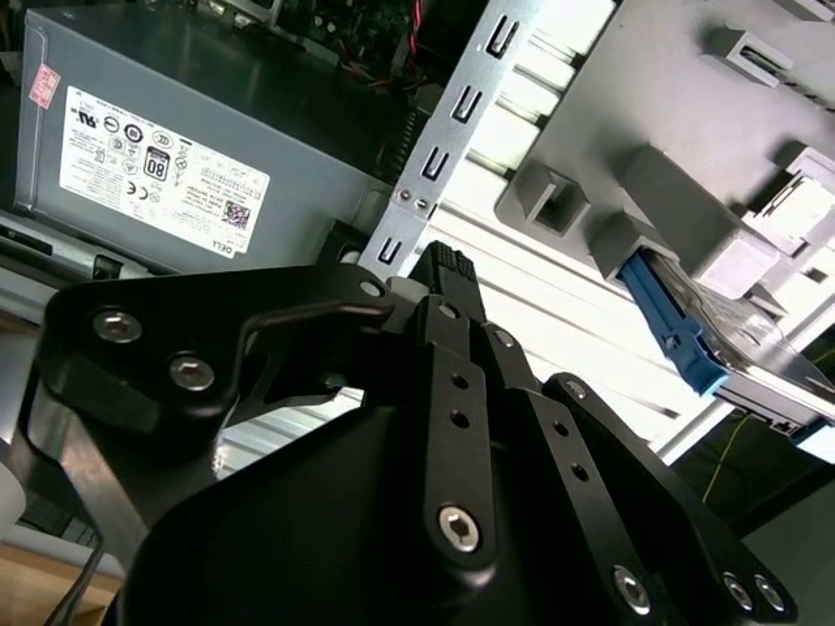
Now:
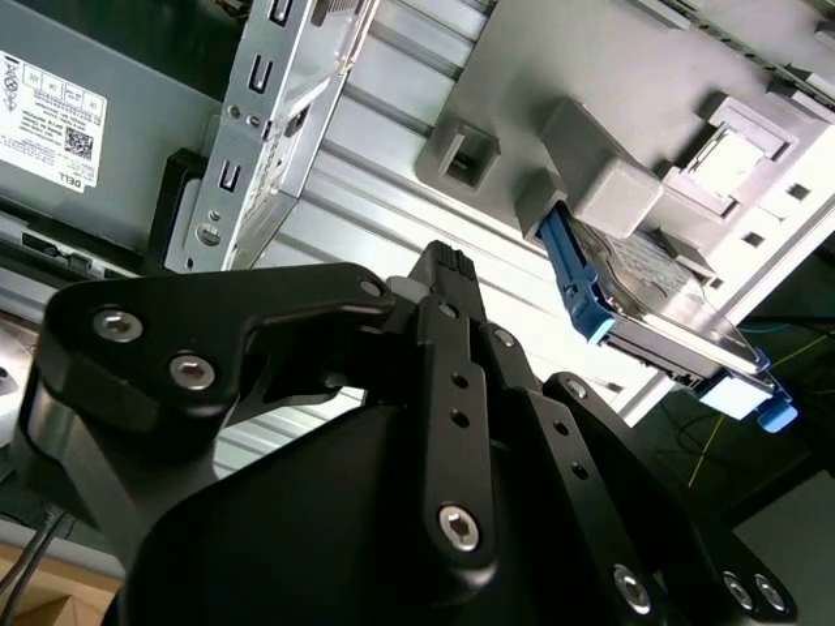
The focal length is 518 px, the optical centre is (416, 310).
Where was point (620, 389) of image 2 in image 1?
[676, 415]
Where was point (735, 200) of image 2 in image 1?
[805, 241]
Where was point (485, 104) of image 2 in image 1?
[569, 151]
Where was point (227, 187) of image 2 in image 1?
[385, 260]
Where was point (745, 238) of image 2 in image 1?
[807, 273]
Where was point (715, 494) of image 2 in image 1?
[730, 502]
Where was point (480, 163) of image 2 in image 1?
[565, 209]
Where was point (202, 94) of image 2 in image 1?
[362, 173]
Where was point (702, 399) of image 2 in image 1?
[798, 445]
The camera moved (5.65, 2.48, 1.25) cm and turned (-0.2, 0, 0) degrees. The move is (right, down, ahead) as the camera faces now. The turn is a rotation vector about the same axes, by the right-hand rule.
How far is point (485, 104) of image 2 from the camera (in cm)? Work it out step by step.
Match in image 1: (569, 151)
Lens distortion: small
Corrected for the turn = (569, 151) rotated by (0.2, 0, 0) degrees = (569, 149)
Disparity in x = 569 - 485 = 84 px
Pixels from centre = 569 - 416 = 153 px
Depth = (focal length * move right - pixels from centre * move ahead) / disparity = (518 * 5.65 - 153 * 1.25) / 84 = (2926.7 - 191.25) / 84 = 2735.45 / 84 = 32.6 cm
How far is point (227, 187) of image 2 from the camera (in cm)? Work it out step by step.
Match in image 1: (385, 260)
Lens distortion: small
Corrected for the turn = (385, 260) rotated by (0.2, 0, 0) degrees = (385, 258)
Disparity in x = 385 - 227 = 158 px
Pixels from centre = 385 - 416 = -31 px
Depth = (focal length * move right - pixels from centre * move ahead) / disparity = (518 * 5.65 - (-31) * 1.25) / 158 = (2926.7 - (-38.75)) / 158 = 2965.45 / 158 = 18.8 cm
